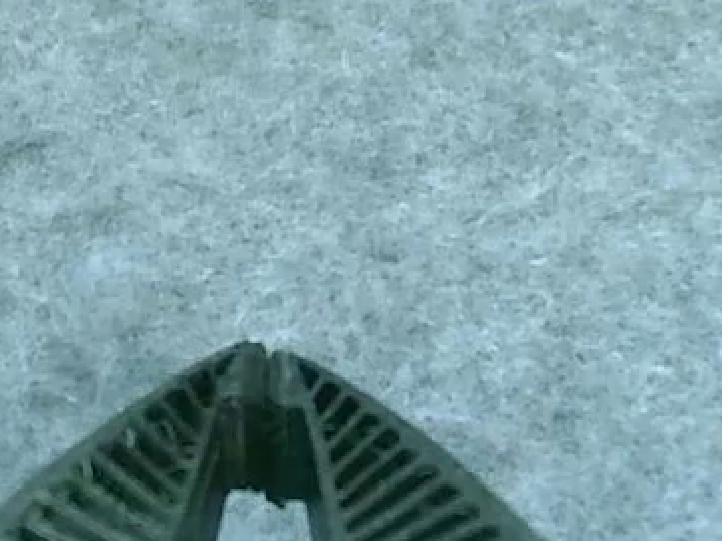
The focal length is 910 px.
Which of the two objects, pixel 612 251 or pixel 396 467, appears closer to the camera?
pixel 396 467

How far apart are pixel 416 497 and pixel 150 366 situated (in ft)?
0.245

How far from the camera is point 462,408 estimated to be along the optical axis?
0.504 feet

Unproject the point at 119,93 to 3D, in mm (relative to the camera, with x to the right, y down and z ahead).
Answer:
(-47, -34, 174)

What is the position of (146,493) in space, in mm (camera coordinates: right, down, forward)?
(-23, 23, 97)

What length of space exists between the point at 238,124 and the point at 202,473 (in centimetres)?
8.4

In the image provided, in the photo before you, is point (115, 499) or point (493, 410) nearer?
point (115, 499)

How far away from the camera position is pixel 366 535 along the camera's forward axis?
0.092 meters

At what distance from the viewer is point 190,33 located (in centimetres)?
17.7

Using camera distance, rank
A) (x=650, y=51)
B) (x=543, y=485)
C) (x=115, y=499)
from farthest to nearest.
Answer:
(x=650, y=51) > (x=543, y=485) > (x=115, y=499)

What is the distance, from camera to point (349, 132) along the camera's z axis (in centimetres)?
16.9

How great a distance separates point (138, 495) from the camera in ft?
0.316

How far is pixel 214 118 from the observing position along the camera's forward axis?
0.171 meters

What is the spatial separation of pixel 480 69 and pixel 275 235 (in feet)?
0.166

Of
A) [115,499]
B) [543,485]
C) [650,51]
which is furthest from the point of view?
[650,51]

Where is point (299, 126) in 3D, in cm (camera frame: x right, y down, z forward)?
(-1.2, -2.7, 17.0)

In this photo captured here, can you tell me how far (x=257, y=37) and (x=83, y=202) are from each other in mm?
47

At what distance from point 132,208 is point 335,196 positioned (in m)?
0.038

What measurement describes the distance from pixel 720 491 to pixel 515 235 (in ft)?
0.169

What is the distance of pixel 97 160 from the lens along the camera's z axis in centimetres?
17.0

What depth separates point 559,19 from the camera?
0.174 m

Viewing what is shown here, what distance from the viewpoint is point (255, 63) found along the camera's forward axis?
0.174 m
